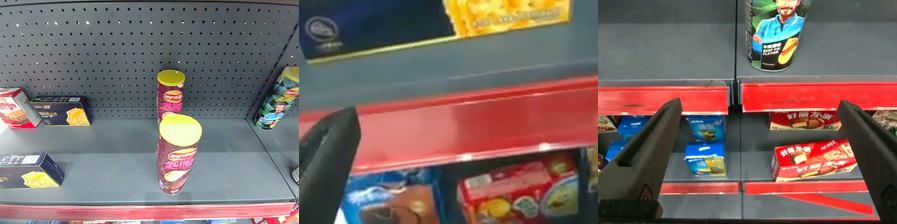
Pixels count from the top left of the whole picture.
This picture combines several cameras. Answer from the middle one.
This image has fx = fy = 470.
1. From where this photo was taken, how far away is the spot at (482, 81)?
approx. 25.5 cm
2. From where this photo was taken, how far away is the red edge strip near (476, 121)?
approx. 25.7 cm
3. From where this photo was taken, how far away is the spot at (486, 22)?
approx. 27.0 cm
4. From where this photo was taken, how far away is the spot at (541, 140)?
approx. 26.0 cm
